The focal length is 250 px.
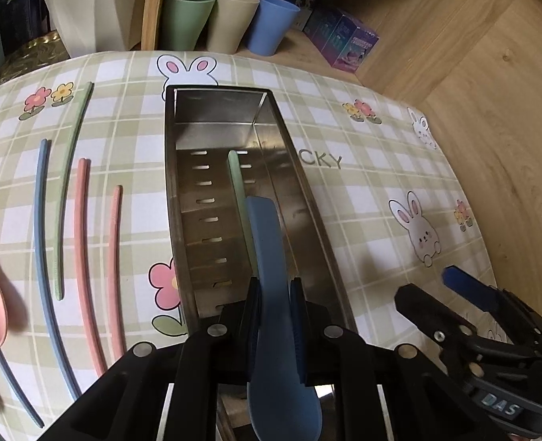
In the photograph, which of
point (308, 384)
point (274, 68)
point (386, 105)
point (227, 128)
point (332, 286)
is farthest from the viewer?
point (386, 105)

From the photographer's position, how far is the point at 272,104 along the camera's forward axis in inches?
7.84

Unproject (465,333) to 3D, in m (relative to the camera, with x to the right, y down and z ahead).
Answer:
(0.091, 0.053, 0.079)

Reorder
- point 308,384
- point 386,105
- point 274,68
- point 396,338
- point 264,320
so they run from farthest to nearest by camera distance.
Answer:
1. point 386,105
2. point 274,68
3. point 396,338
4. point 264,320
5. point 308,384

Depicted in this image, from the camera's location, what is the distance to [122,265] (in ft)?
0.463

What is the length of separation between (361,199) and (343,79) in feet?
1.049

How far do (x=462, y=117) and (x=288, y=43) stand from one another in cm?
39.7

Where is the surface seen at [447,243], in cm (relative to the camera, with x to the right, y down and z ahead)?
(24.8, 3.2, 27.8)

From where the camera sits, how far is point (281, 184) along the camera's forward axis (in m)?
0.196

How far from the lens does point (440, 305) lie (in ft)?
0.331

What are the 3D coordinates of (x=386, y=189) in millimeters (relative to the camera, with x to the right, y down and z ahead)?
(137, -36, 267)

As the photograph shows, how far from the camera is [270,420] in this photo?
85mm

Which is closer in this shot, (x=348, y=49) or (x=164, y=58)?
(x=164, y=58)

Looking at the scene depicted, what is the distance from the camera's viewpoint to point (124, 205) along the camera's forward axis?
0.158 m

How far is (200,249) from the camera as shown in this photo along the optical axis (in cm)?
16.6

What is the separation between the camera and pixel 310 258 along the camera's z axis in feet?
0.547

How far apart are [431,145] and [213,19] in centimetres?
45.0

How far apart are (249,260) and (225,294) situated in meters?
0.031

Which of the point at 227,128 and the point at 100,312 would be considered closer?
the point at 100,312

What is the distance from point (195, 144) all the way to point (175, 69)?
0.117 meters

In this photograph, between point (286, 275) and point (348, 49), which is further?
point (348, 49)

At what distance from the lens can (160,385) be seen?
0.061 m

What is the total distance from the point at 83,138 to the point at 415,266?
1.174 feet
